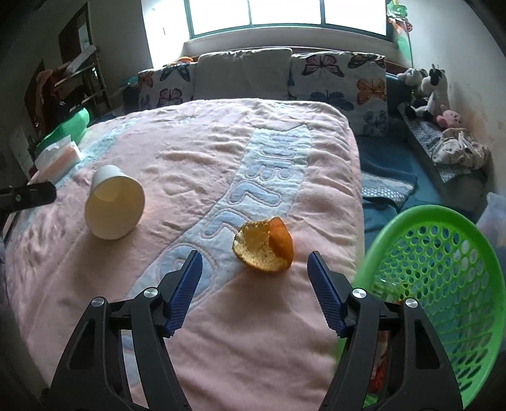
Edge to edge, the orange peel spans 4.4 centimetres.
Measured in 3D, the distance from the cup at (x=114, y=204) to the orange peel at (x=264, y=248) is 15.9 centimetres.
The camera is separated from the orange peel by 14.2 centimetres.
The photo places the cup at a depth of 16.6 centimetres.
